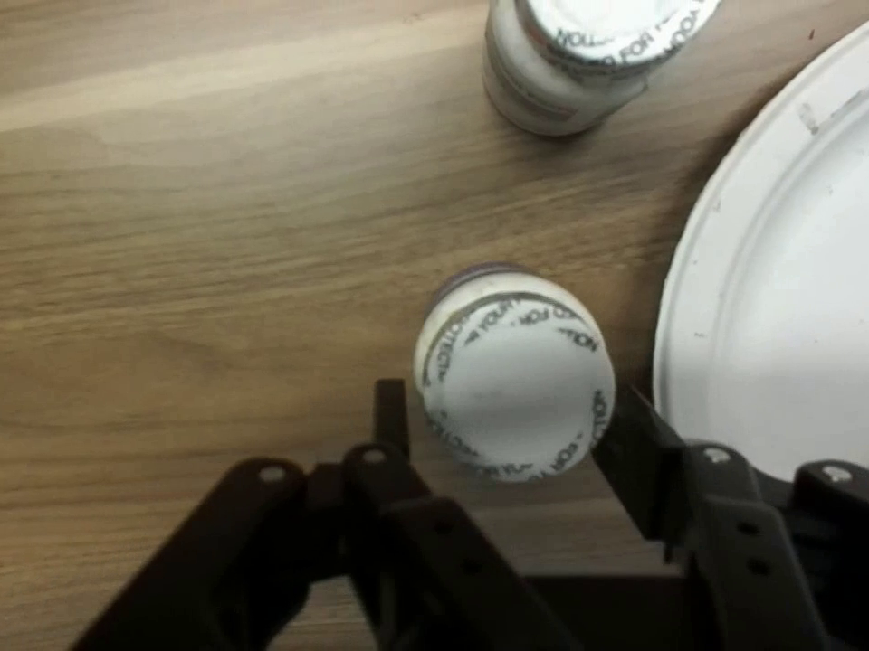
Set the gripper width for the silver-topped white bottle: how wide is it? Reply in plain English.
1.8 inches, roughly.
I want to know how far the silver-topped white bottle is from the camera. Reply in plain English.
Around 5.6 inches.
